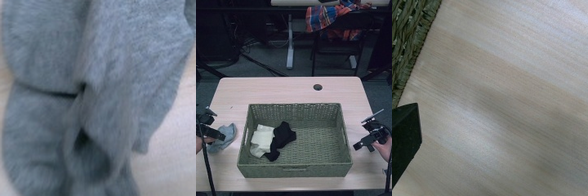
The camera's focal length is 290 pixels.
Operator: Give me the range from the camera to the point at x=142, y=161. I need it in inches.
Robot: 6.1 inches
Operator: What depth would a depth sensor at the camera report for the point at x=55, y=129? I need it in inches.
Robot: 5.7 inches
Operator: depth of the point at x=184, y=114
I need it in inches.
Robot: 6.2 inches
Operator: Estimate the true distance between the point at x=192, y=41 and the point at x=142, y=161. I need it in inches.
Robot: 2.6 inches
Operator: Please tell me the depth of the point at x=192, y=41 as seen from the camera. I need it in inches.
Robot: 5.5 inches
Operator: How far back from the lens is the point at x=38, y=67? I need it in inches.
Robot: 5.4 inches
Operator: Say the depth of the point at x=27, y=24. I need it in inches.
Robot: 5.5 inches
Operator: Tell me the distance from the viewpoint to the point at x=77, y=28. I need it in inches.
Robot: 5.4 inches
